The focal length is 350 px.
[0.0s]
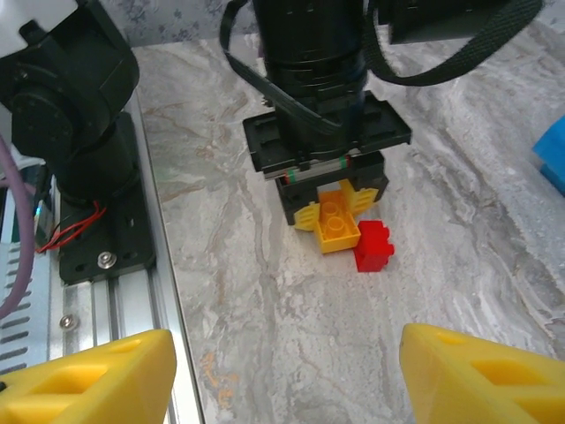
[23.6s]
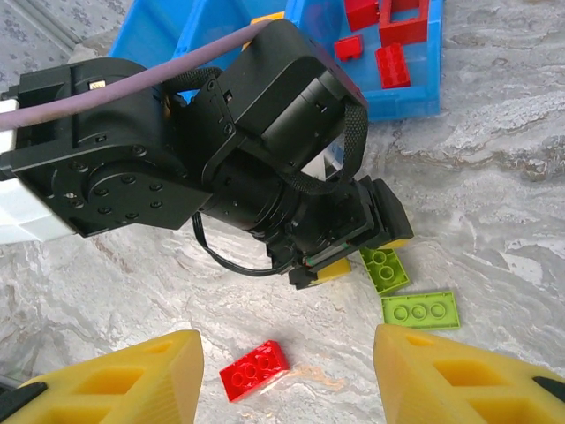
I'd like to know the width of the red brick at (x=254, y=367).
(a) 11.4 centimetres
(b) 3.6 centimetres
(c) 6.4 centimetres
b
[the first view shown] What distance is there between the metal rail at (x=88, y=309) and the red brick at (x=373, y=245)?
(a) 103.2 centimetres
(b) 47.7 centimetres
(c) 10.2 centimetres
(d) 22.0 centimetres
d
